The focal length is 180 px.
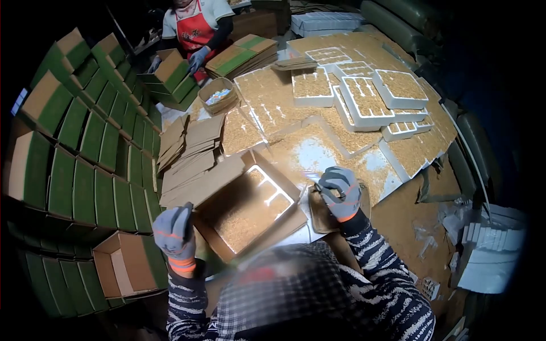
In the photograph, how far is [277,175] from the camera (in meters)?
0.562

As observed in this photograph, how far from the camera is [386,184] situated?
67.1 centimetres

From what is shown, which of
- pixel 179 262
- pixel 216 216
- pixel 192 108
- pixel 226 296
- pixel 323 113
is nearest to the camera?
pixel 226 296

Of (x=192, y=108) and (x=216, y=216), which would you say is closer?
(x=216, y=216)

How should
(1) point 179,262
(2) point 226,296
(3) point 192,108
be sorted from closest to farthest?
(2) point 226,296, (1) point 179,262, (3) point 192,108

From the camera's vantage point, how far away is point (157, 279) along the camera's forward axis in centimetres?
38.6

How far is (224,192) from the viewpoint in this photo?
0.551 meters

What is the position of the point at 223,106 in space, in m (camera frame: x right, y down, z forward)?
(-0.229, -0.308, 0.860)

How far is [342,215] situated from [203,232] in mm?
419

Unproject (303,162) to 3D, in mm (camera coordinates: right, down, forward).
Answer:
(163, -15, 775)

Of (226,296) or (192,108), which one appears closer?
(226,296)

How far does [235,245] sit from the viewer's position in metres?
0.481

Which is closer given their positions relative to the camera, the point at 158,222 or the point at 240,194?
the point at 158,222

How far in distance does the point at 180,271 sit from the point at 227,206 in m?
0.269

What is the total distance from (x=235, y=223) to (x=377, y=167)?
26.45 inches

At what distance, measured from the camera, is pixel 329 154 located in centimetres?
76.2

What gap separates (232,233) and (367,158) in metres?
0.674

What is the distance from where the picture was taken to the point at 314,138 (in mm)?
806

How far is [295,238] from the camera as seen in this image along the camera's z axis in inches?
24.58

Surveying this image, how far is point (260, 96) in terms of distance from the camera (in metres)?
0.856

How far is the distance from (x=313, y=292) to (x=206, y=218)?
411 mm

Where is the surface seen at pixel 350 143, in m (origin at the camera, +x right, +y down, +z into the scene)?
(0.354, -0.093, 0.688)

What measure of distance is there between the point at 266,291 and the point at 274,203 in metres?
0.289
